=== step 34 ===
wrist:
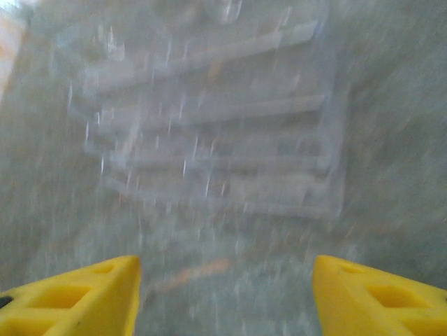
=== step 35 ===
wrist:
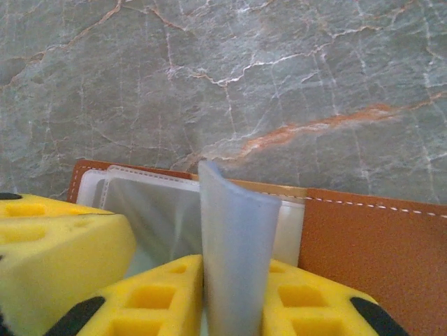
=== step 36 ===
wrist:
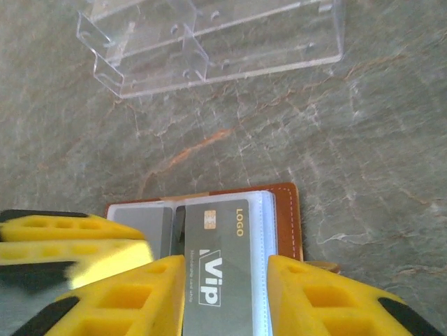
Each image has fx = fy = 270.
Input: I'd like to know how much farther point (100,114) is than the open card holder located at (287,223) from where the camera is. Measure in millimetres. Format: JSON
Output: {"value_mm": 123}
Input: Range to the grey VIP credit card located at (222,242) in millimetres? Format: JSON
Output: {"value_mm": 153}
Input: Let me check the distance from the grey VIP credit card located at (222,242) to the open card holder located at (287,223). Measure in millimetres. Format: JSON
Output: {"value_mm": 38}
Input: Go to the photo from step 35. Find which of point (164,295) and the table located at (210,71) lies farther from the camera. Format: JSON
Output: {"value": "table located at (210,71)"}
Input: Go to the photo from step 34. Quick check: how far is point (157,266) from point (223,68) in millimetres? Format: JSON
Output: {"value_mm": 177}
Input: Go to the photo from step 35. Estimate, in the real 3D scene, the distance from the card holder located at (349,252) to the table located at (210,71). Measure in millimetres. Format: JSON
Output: {"value_mm": 87}
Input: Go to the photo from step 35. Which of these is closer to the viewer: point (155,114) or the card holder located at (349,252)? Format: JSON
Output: {"value": "card holder located at (349,252)"}
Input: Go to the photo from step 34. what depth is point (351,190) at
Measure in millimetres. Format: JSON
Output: {"value_mm": 159}
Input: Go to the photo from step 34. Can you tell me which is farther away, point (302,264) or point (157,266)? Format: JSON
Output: {"value": "point (157,266)"}
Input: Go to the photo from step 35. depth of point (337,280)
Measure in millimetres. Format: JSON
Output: {"value_mm": 86}
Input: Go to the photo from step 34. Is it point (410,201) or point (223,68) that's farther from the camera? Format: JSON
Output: {"value": "point (223,68)"}
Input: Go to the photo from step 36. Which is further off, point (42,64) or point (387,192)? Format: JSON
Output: {"value": "point (42,64)"}
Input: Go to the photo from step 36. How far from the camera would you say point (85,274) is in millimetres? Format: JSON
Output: {"value_mm": 100}
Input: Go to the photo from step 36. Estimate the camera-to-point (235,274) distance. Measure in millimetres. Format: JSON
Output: {"value_mm": 146}
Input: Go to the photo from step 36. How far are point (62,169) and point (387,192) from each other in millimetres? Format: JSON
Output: {"value_mm": 288}
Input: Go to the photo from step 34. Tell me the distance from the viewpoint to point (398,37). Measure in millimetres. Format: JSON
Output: {"value_mm": 169}
